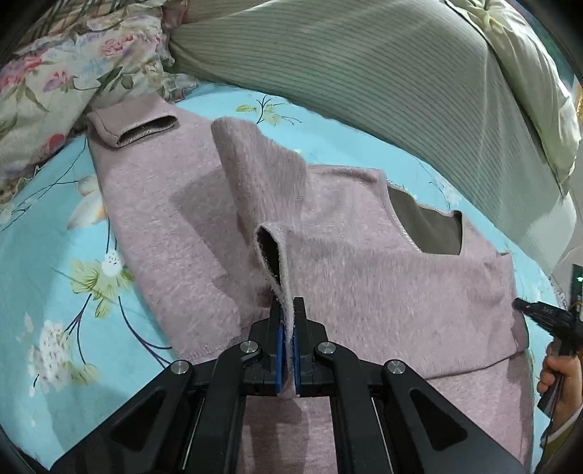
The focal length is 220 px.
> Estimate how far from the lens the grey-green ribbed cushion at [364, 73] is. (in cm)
25.6 centimetres
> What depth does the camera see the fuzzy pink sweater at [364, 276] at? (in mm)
160 millimetres
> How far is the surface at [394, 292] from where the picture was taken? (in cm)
16.1 centimetres
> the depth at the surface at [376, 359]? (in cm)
12.8 centimetres
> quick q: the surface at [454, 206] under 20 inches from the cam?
yes
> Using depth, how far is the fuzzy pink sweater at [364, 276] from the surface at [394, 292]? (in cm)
3.0 centimetres
